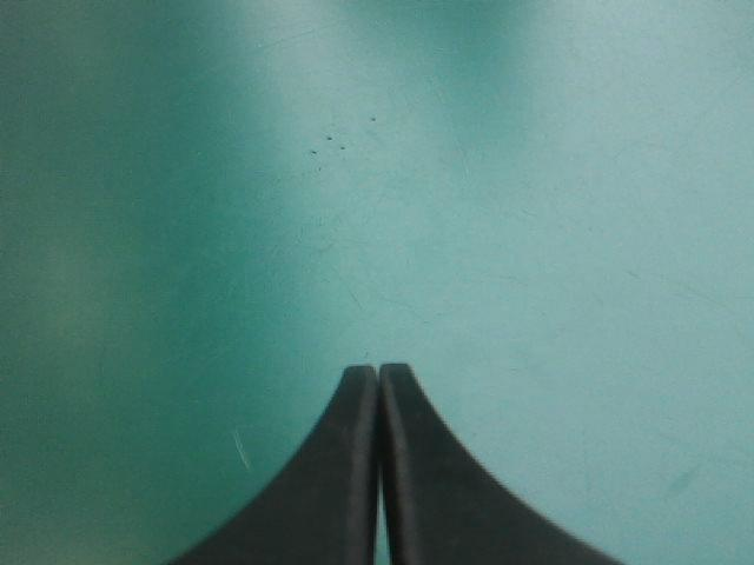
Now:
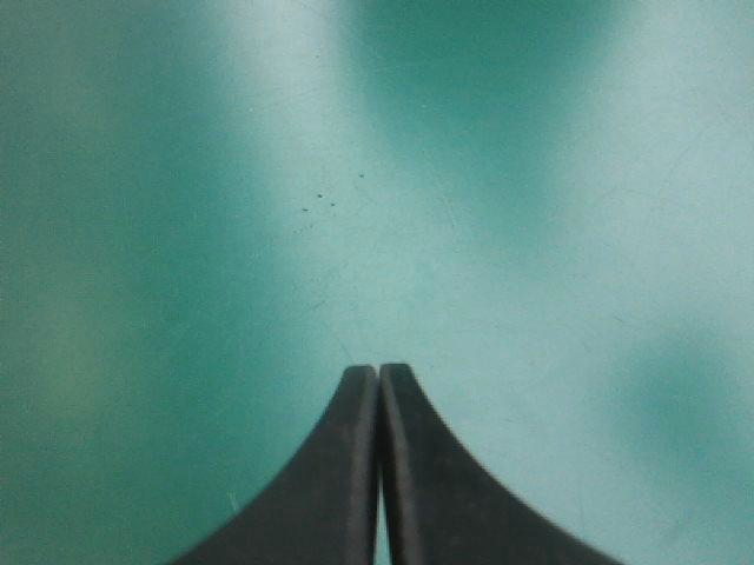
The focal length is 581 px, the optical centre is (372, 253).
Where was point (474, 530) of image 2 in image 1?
on the gripper
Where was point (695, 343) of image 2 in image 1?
[710, 299]
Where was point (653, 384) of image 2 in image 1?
[665, 339]
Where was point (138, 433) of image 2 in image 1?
[140, 371]
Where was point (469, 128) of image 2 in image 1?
[487, 73]
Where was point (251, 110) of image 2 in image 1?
[259, 46]
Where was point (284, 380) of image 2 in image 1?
[290, 323]
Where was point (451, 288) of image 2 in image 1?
[463, 237]
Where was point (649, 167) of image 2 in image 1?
[672, 120]
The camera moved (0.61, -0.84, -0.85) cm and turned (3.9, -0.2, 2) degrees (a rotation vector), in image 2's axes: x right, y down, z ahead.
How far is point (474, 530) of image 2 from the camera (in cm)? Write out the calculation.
In image 1: it moves with the camera, so can't triangulate
Estimated depth: about 6.4 cm
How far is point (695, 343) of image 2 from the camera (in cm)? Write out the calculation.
In image 1: (710, 299)
Lens distortion: small
Corrected for the turn = (710, 299) rotated by (-3.9, 0.2, -2) degrees = (717, 327)
Parallax in x = 717 - 695 = 22 px
Pixels from centre = 717 - 372 = 345 px
Depth = (focal length * move right - pixels from centre * move ahead) / parallax = (581 * 0.61 - 345 * (-0.85)) / 22 = (354.41 - (-293.25)) / 22 = 647.66 / 22 = 29.4 cm
